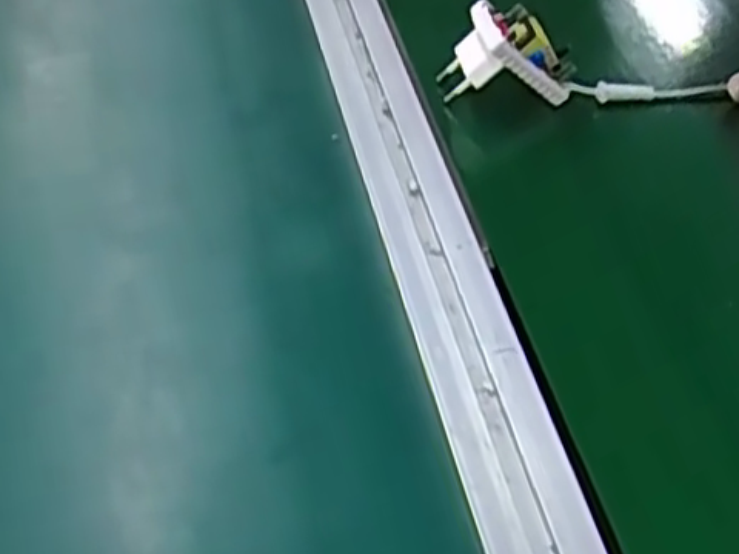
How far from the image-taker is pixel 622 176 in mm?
523

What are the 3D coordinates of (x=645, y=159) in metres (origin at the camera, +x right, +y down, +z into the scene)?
(0.146, -0.062, 0.523)

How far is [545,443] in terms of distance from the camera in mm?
363

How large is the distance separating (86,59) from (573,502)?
34.7 cm

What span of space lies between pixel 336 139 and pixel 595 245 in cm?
15.2

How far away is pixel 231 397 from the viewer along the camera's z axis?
0.370m

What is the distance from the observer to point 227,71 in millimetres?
513

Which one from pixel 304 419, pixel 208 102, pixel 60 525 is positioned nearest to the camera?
pixel 60 525

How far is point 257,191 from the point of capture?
45.0 cm

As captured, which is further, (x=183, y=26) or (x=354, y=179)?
(x=183, y=26)

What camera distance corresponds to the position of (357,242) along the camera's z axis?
0.422 m

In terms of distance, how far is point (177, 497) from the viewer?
0.344m

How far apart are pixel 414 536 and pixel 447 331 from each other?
0.088m

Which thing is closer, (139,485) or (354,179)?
(139,485)

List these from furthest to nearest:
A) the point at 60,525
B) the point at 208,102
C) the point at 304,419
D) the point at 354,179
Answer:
the point at 208,102
the point at 354,179
the point at 304,419
the point at 60,525

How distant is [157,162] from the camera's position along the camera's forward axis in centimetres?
46.6

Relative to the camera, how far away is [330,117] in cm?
48.6

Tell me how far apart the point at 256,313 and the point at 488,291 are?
9.7 centimetres

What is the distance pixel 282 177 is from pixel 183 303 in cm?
8.8

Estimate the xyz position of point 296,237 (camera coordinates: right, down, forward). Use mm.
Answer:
(-32, -17, 427)

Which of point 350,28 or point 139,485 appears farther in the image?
point 350,28

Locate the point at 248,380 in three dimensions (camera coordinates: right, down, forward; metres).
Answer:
(-0.046, 0.039, 0.375)

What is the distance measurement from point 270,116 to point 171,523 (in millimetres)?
223
